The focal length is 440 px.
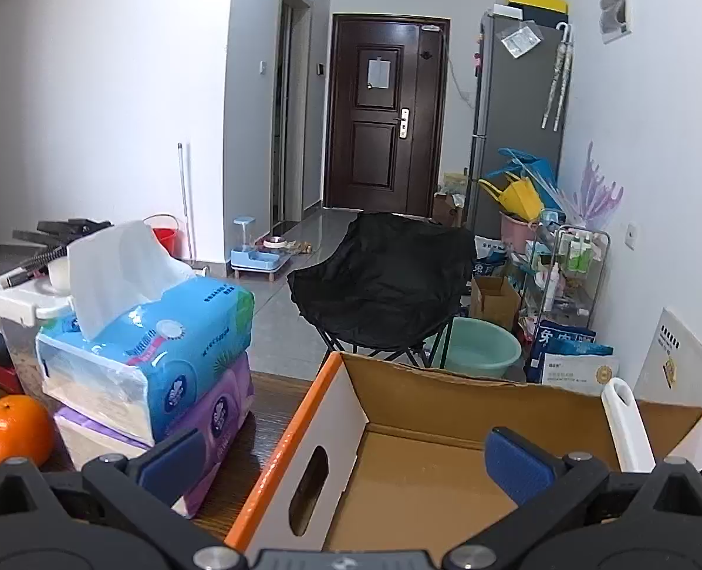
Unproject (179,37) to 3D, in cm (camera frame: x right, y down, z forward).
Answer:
(-99.6, -149.3, 216.6)

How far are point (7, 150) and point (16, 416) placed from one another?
372.5cm

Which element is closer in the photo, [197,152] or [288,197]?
[197,152]

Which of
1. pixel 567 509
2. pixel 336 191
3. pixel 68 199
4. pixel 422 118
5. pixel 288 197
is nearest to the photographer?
pixel 567 509

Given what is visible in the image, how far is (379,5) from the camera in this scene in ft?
12.53

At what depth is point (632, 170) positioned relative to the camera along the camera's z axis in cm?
144.7

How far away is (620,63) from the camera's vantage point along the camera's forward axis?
151.7 centimetres

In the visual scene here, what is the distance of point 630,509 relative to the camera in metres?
0.07

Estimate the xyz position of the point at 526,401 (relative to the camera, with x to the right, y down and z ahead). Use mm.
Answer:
(134, 86, 306)

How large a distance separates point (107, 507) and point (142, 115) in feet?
9.33

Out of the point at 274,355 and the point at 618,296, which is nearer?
the point at 618,296

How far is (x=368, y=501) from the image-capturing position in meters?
0.28

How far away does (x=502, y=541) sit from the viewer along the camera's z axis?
60 millimetres

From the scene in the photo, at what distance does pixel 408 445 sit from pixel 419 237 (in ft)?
4.07

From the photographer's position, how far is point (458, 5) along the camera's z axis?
3.66 m

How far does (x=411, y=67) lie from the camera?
4.03 metres

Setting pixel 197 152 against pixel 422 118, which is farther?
pixel 422 118

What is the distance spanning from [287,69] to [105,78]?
1557 mm

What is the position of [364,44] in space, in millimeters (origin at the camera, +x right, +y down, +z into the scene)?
(144, -2477, 4024)

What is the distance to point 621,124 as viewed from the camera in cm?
155.4

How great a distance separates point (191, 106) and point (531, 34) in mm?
2096

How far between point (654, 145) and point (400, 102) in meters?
3.27

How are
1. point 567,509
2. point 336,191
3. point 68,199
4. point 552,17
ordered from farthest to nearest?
point 336,191, point 68,199, point 552,17, point 567,509
